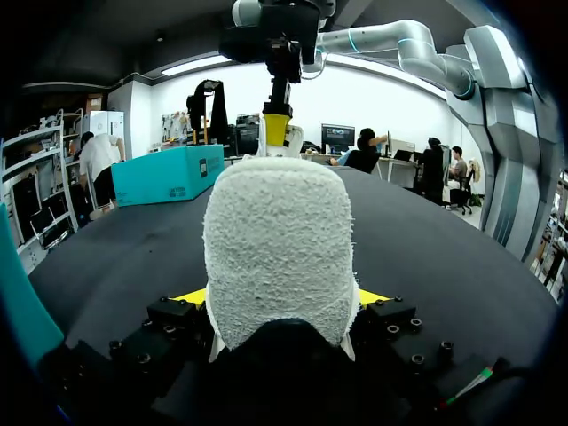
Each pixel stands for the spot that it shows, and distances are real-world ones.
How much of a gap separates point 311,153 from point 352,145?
92.1 centimetres

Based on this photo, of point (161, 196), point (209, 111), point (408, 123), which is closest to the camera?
point (161, 196)

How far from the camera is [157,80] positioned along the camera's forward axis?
2.27m

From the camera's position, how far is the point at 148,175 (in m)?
0.41

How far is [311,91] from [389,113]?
158.0 cm

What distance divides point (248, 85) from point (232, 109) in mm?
517

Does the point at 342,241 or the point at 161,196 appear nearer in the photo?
the point at 342,241

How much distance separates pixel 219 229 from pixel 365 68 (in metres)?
3.93

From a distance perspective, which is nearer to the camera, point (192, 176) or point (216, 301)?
point (216, 301)

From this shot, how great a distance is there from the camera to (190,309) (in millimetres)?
65

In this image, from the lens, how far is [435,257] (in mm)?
185

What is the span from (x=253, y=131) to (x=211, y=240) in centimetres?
283.4

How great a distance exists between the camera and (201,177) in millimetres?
503

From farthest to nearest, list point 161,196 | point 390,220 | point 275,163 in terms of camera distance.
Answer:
point 161,196 > point 390,220 > point 275,163

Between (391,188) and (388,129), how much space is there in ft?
10.90

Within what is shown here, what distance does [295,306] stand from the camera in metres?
0.06

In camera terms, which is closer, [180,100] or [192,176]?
[192,176]

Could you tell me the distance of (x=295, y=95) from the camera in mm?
2701

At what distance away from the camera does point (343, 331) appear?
0.07m

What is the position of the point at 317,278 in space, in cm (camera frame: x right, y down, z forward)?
(1.2, 2.0, 6.0)

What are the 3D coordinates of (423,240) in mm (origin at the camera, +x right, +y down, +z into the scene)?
(221, 35, 231)

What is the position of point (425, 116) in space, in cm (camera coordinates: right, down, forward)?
(312.7, -220.5, 274.6)

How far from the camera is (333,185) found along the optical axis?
6.3 cm
